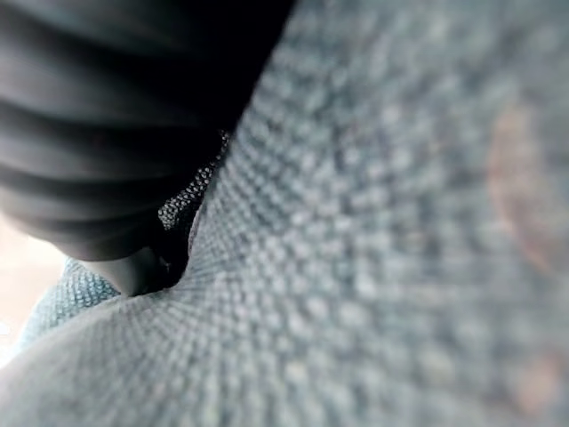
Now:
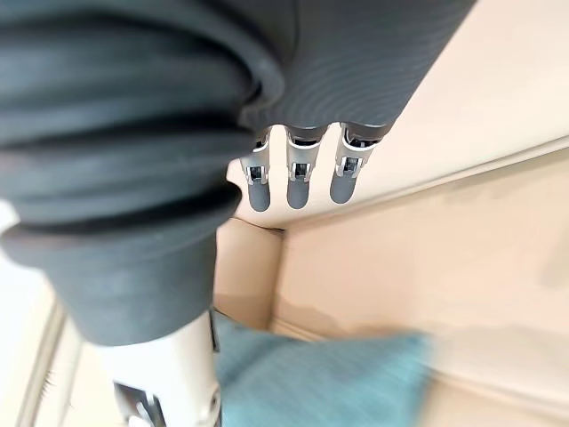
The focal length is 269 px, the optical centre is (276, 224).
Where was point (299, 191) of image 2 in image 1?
moved
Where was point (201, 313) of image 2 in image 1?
on the gripper
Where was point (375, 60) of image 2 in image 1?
moved
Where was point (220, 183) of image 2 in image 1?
on the gripper
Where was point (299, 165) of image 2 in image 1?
moved
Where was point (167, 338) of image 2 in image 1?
moved
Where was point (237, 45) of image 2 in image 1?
moved
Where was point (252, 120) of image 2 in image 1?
on the gripper
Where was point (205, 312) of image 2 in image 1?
on the gripper
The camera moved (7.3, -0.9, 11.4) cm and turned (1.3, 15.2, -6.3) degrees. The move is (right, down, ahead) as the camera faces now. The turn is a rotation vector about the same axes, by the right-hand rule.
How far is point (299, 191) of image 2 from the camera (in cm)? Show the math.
Same point in image 1: it moved, so can't triangulate
Depth by eye ~ 18.0 cm
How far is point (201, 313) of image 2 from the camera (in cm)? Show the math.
Same point in image 1: it moves with the camera, so can't triangulate
Depth by eye ~ 7.8 cm
